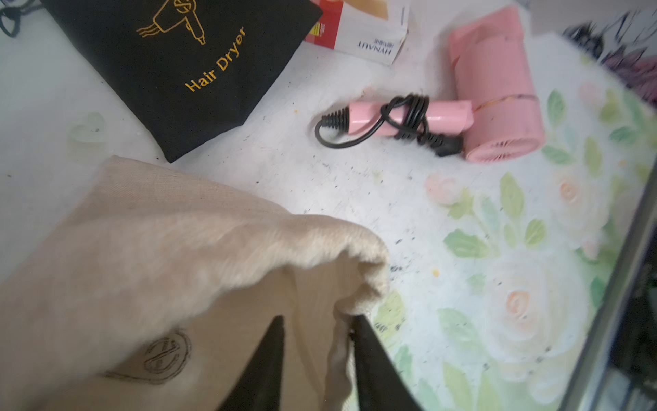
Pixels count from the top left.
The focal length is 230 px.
How far are the pincers' tips from the black pouch, in m?
About 0.294 m
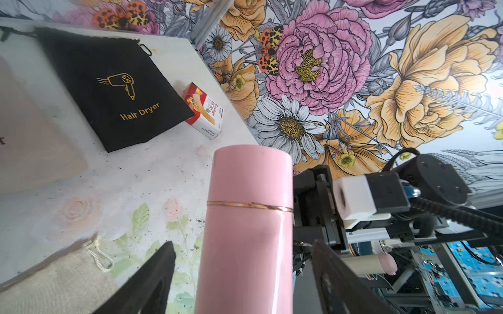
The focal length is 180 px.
How far are the pincers' tips from the beige pouch seen at (39, 157), in m?
About 0.301 m
